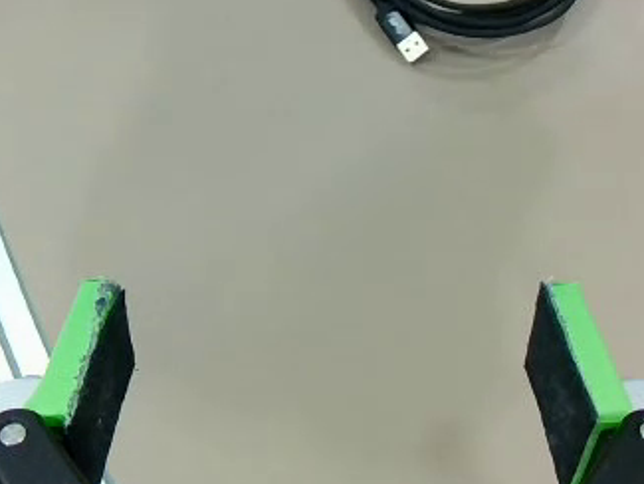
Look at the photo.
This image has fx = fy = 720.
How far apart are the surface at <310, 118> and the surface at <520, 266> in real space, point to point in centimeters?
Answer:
In the real scene, the surface at <310, 118> and the surface at <520, 266> are separated by 12.7 centimetres, point to point.
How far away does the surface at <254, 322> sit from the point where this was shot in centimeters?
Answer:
The z-distance from the camera to the surface at <254, 322> is 32.8 centimetres.
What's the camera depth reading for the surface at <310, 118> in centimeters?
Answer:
Looking through the camera, the surface at <310, 118> is about 35.6 centimetres away.
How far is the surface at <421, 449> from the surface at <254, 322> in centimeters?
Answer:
Measured point to point, the surface at <421, 449> and the surface at <254, 322> are 9.5 centimetres apart.
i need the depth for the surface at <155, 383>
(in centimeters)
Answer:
The distance from the camera to the surface at <155, 383> comes out to 32.1 centimetres.
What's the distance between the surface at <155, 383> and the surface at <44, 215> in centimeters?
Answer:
Going straight from the surface at <155, 383> to the surface at <44, 215> covers 10.4 centimetres.
